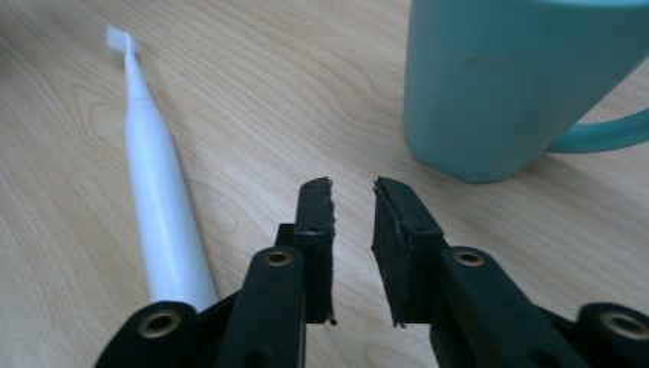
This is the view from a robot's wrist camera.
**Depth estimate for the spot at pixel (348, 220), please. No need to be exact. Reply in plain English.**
From where the picture was taken, the spot at pixel (348, 220) is about 17 cm away.

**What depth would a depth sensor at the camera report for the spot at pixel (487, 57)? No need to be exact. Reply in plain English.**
The spot at pixel (487, 57) appears at a camera distance of 11 cm.

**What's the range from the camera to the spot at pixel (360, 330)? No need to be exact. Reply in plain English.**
Relative to the camera, the spot at pixel (360, 330) sits at a depth of 14 cm.

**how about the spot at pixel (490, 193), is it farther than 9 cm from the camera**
Yes.

